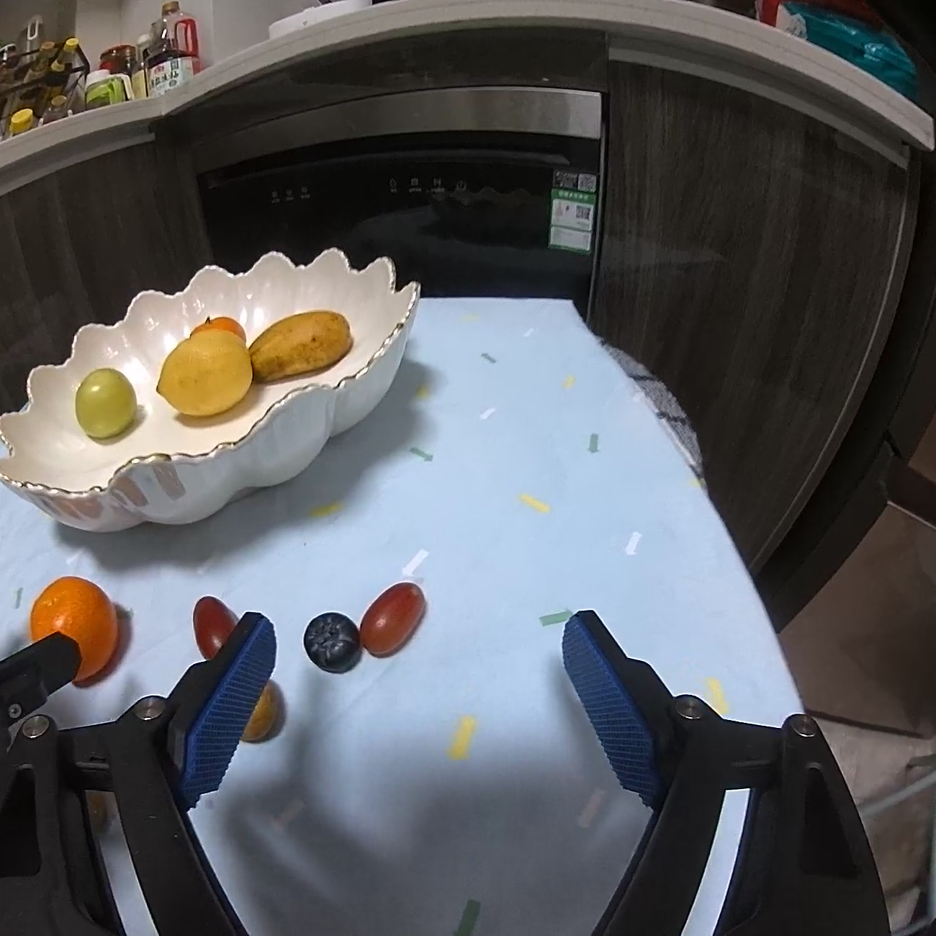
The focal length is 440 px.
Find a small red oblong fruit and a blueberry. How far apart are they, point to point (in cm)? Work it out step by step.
Small red oblong fruit: pixel (394, 615), depth ≈ 15.3 cm
Blueberry: pixel (330, 635), depth ≈ 15.0 cm
Difference across the image ≈ 2.4 cm
Depth difference = 15.3 - 15.0 = 0.3 cm
Total distance = √(difference across the image² + depth difference²) = √(2.4² + 0.3²) = 2.4 cm
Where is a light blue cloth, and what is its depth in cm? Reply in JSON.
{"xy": [366, 820], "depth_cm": 11.1}
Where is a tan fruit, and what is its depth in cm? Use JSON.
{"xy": [305, 343], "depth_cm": 27.0}
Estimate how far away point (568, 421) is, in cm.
24.4
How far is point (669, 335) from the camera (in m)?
0.387
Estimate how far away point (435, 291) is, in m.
0.493
